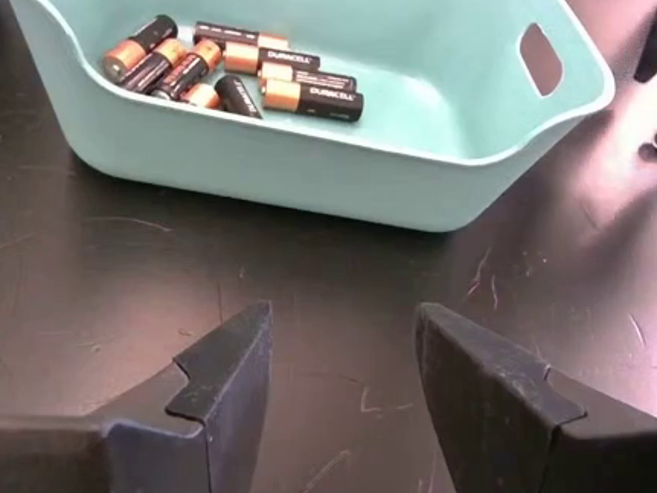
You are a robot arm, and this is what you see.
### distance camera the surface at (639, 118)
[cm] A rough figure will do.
Looks like 35 centimetres.

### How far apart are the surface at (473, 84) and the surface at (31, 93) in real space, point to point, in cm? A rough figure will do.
Looks like 23 centimetres.

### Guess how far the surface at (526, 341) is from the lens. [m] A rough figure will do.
The camera is 0.21 metres from the surface at (526, 341).

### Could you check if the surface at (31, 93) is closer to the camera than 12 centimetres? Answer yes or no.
No

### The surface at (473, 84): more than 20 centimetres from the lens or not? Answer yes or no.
Yes

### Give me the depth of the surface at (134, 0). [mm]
Around 265 millimetres.

